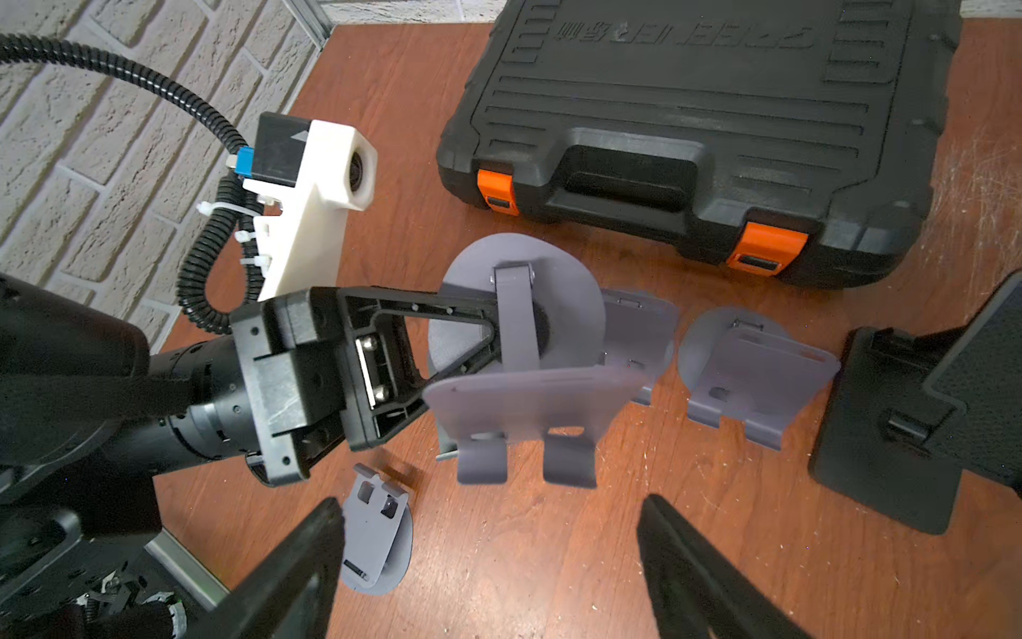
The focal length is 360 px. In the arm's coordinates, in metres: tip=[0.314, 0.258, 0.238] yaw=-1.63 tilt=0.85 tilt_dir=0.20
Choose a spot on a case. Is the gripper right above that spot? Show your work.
Case: at (691, 111)
Spot straight below the gripper: (571, 474)
Offset right in the picture: about 0.117 m
Offset up in the picture: about 0.252 m
Picture right, in the arm's axes = (cos(yaw), sin(yaw)) = (cos(-1.63), sin(-1.63)) = (-0.059, -0.998)
Picture up, in the arm's axes = (-sin(yaw), cos(yaw)) = (0.998, -0.059)
Move = offset right * picture right + offset up * picture up = 0.117 * (-0.059, -0.998) + 0.252 * (0.998, -0.059) = (0.245, -0.132) m
New position = tip + move = (0.314, 0.258) + (0.245, -0.132) = (0.559, 0.126) m
Length of the move = sqrt(0.245^2 + (-0.132)^2) = 0.278 m
Lined up (within 0.02 m)? 0.278 >= 0.02, so no
